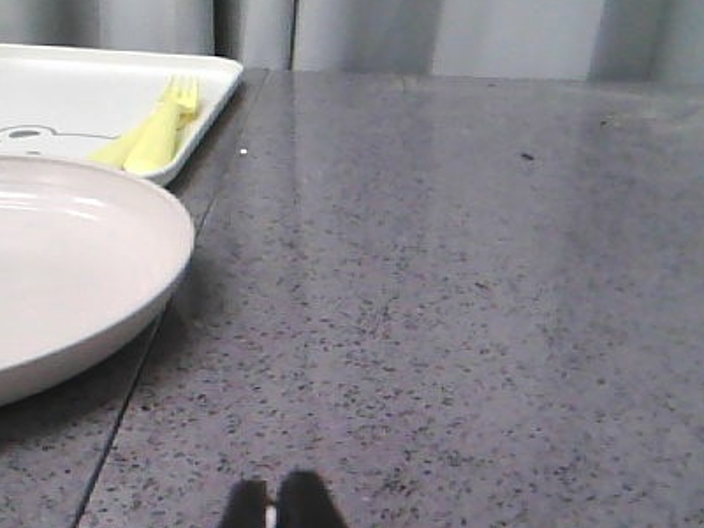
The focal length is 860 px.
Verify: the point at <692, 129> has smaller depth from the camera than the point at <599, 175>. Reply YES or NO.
NO
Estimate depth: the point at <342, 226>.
Estimated at 395 millimeters.
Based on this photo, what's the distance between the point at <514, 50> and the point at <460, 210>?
Best guess: 295 millimeters.
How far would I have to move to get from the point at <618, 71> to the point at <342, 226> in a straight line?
I'd say 367 millimeters.
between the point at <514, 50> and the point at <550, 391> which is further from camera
I'd go with the point at <514, 50>.
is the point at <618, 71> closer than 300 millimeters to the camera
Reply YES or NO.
NO
